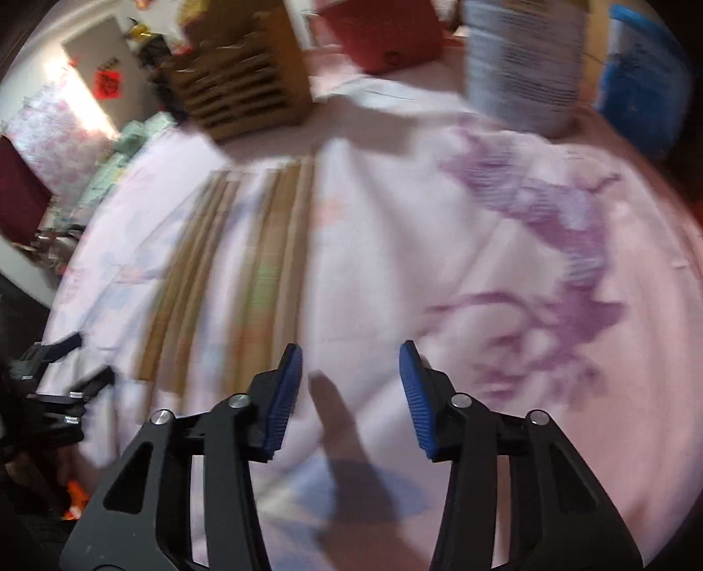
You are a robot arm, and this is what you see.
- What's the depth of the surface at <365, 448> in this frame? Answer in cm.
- 10.9 centimetres.
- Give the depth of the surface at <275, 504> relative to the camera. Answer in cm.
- 9.9 centimetres.
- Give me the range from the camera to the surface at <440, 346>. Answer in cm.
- 12.5 centimetres.
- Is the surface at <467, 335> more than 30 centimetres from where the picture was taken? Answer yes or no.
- No.
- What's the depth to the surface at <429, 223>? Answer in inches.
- 6.3 inches.
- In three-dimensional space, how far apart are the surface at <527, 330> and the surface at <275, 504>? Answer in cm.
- 15.9 centimetres.
